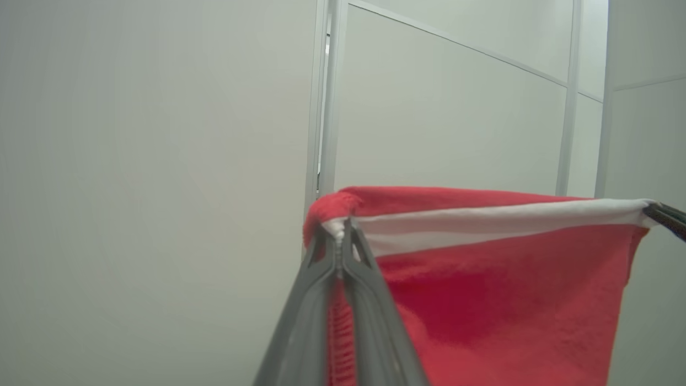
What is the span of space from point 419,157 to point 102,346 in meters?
0.819

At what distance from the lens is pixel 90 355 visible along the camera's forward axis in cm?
48.6

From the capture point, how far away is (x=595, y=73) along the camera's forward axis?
0.994m

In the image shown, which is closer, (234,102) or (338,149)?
(234,102)

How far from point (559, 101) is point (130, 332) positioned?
4.778 feet

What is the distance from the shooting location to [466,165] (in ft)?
2.749

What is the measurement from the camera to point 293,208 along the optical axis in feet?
2.082

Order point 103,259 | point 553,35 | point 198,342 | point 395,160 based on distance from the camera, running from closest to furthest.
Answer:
point 103,259, point 198,342, point 395,160, point 553,35

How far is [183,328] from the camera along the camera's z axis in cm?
55.3

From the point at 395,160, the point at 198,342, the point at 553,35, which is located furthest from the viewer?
the point at 553,35

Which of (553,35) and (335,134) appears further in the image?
(553,35)

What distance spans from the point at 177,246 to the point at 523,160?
1062 millimetres

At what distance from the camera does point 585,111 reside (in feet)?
3.278

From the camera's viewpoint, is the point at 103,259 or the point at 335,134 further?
the point at 335,134

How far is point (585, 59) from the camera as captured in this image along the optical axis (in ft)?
3.174

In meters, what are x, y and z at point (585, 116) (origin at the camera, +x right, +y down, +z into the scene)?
(0.925, -0.291, 0.999)

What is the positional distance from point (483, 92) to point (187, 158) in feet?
2.762

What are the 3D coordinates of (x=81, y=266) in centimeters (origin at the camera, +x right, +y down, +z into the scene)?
(-47.0, 13.2, 47.3)

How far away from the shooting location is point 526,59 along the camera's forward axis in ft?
2.975

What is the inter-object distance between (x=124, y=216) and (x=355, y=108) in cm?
53.5

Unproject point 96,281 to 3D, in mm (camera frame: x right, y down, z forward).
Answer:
(-451, 163, 485)

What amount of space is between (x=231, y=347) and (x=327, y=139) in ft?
1.692

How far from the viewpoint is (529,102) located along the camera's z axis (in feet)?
3.055
